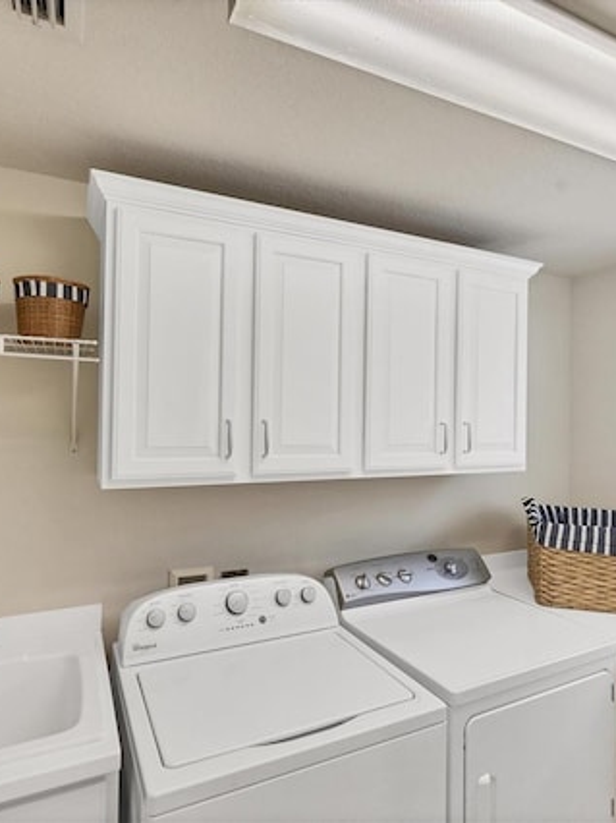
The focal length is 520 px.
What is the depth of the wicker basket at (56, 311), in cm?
147.0
